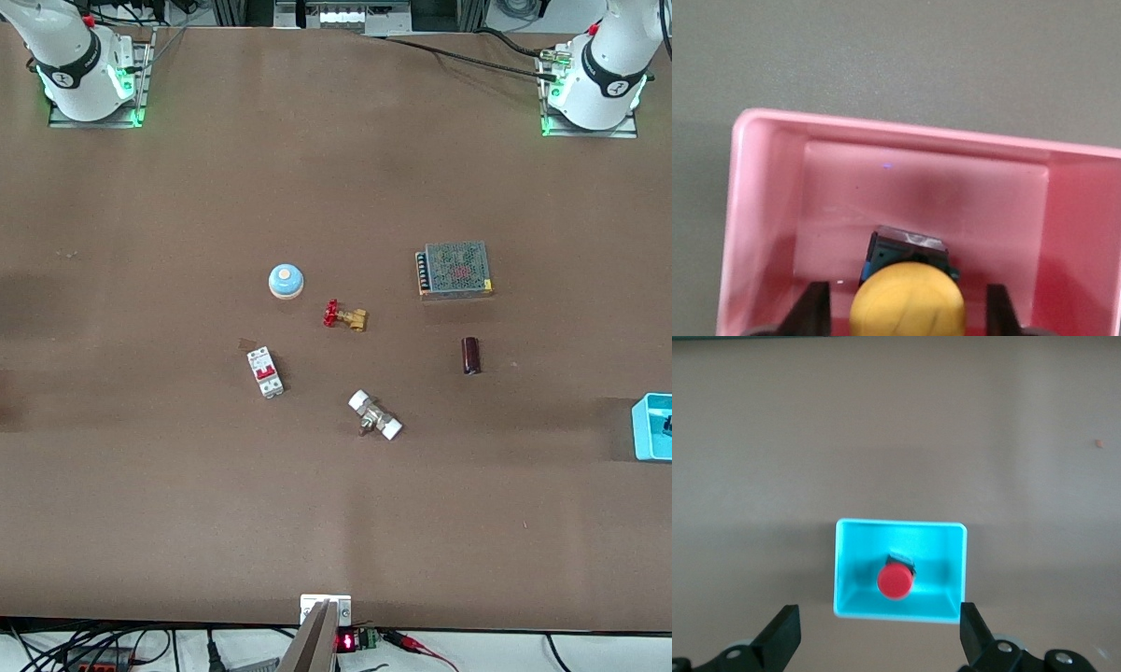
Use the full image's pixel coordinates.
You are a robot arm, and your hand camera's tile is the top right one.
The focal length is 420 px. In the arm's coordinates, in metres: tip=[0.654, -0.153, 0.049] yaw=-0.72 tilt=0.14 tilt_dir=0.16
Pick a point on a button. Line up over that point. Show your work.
Button: pixel (907, 321)
Going straight down, the gripper lands at: (910, 305)
Error right in the picture ≈ -0.002 m
Error up in the picture ≈ 0.006 m (as if seen from straight overhead; perspective puts the point's pixel below the landing spot)
Picture right, in the arm's axes = (cos(yaw), sin(yaw)) = (cos(-0.72), sin(-0.72)) = (0.752, -0.659)
Picture up, in the arm's axes = (-sin(yaw), cos(yaw)) = (0.659, 0.752)
Move = error right × picture right + error up × picture up = -0.002 × (0.752, -0.659) + 0.006 × (0.659, 0.752) = (0.002, 0.006) m
Target = tip + move = (0.654, -0.153) + (0.002, 0.006) = (0.656, -0.147) m
Distance to move = √(0.002² + 0.006²) = 0.006 m
Already lined up (within 0.02 m)? 0.006 < 0.02, so yes
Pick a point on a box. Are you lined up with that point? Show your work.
Box: pixel (765, 217)
Going straight down, the gripper lands at: (910, 305)
Error right in the picture ≈ -0.056 m
Error up in the picture ≈ 0.036 m
Picture right, in the arm's axes = (cos(yaw), sin(yaw)) = (cos(-0.72), sin(-0.72)) = (0.752, -0.659)
Picture up, in the arm's axes = (-sin(yaw), cos(yaw)) = (0.659, 0.752)
Move = error right × picture right + error up × picture up = -0.056 × (0.752, -0.659) + 0.036 × (0.659, 0.752) = (-0.018, 0.064) m
Target = tip + move = (0.654, -0.153) + (-0.018, 0.064) = (0.636, -0.089) m
Distance to move = √((-0.018)² + 0.064²) = 0.066 m
Lined up (within 0.02 m)? 0.066 ≥ 0.02, so no
